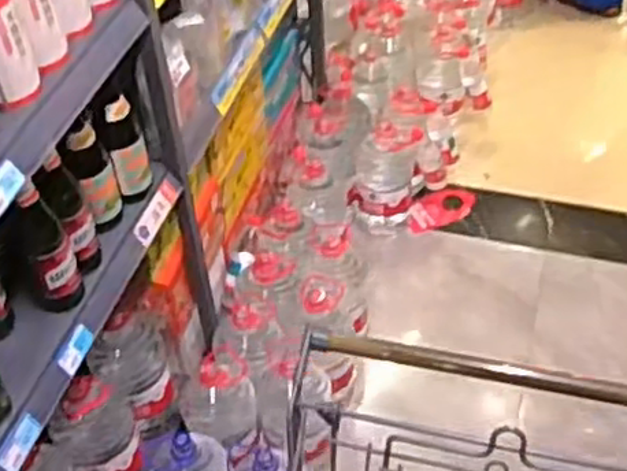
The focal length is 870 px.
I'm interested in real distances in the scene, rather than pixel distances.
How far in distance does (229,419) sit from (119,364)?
0.262 m

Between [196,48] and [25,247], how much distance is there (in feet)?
1.610

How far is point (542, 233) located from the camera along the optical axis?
2424mm

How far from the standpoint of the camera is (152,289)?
1663mm

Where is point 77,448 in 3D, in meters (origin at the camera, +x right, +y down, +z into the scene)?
(-0.434, 0.391, 1.584)

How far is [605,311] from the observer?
216.3 centimetres

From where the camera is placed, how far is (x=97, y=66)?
1.235 m

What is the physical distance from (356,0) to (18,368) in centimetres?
186.6

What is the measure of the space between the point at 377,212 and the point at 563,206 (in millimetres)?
556

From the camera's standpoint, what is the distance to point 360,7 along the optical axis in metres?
2.756

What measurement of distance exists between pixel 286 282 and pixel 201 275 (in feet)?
0.634

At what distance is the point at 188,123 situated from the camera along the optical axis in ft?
5.272

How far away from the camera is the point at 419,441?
102.0 cm

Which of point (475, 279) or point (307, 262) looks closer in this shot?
point (307, 262)

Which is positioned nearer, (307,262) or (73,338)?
(73,338)

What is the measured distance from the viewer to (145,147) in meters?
1.458

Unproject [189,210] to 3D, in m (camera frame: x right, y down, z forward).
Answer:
(-0.234, -0.047, 1.640)

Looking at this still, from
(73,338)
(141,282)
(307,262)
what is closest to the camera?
(73,338)

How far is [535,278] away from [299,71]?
822 mm

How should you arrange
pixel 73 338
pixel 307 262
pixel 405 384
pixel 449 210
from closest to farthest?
pixel 73 338 < pixel 307 262 < pixel 405 384 < pixel 449 210

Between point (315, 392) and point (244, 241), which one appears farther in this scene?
point (244, 241)

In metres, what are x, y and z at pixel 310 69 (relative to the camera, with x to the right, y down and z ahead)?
(-0.010, -0.451, 2.380)

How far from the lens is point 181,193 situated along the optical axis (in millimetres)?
1564
